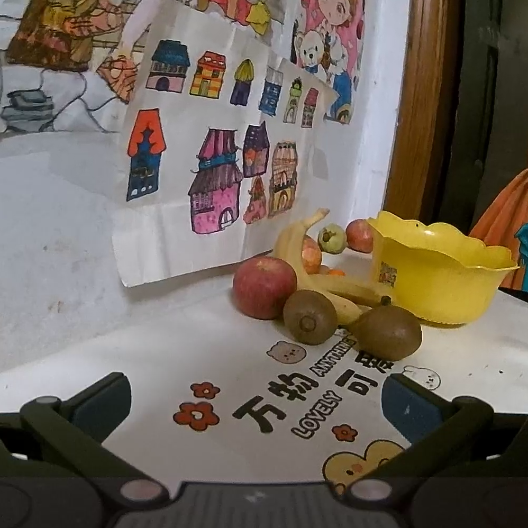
<question>Pretend the robot grabs the red apple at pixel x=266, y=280 and brings it to the yellow scalloped bowl at pixel x=445, y=275. Does the gripper carry it left or right in the frame?
[1] right [2] left</question>
<answer>[1] right</answer>
<question>From the camera's view, to reach the yellow scalloped bowl at pixel x=445, y=275, which way must the kiwi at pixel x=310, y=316 travel horizontally?
[1] left [2] right</question>
<answer>[2] right</answer>
<question>In this wrist-camera image, is the small green fruit at pixel x=330, y=237 farther from the camera than the yellow scalloped bowl at pixel x=445, y=275 or closer to it?
[1] closer [2] farther</question>
<answer>[2] farther</answer>
<question>Destination is the kiwi. Moving the small green fruit at pixel x=330, y=237 there: closer to the camera or farther from the camera?
[1] farther [2] closer</question>
<answer>[2] closer</answer>
<question>In the photo, does the yellow scalloped bowl at pixel x=445, y=275 lie right or left of the small green fruit at pixel x=330, y=237?
[1] left [2] right</question>
<answer>[2] right</answer>
